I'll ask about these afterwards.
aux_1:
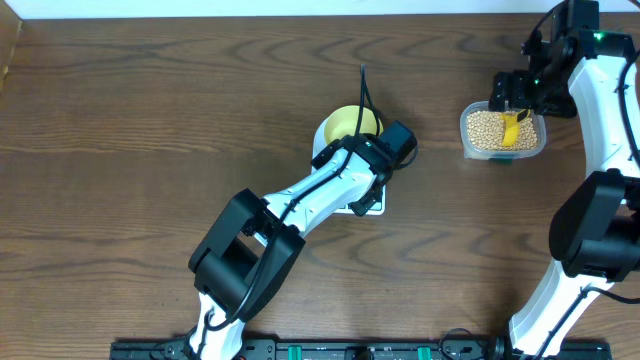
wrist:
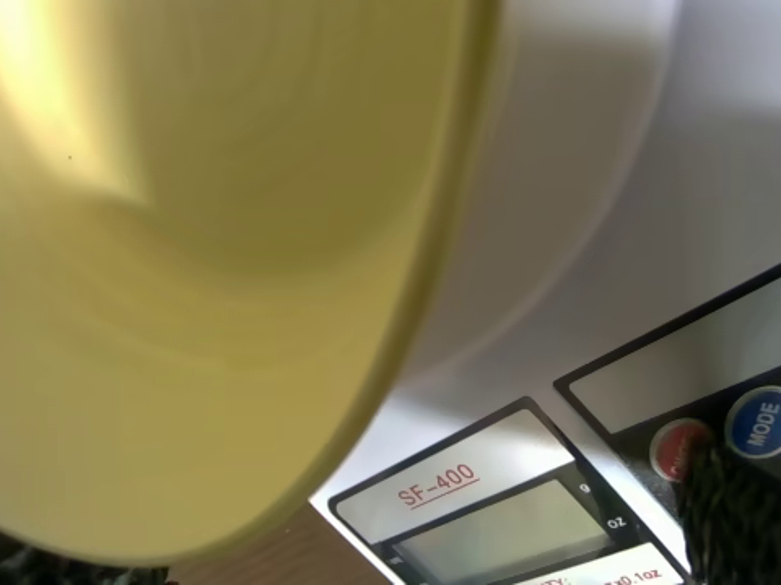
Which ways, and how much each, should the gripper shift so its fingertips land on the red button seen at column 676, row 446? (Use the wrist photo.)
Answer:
right: 4 cm, then up: 1 cm, then forward: 0 cm
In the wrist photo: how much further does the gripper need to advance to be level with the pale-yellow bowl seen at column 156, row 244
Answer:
2 cm
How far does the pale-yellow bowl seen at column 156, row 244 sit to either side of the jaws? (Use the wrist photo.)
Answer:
left: 5 cm
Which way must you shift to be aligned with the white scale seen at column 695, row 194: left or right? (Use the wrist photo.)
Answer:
right
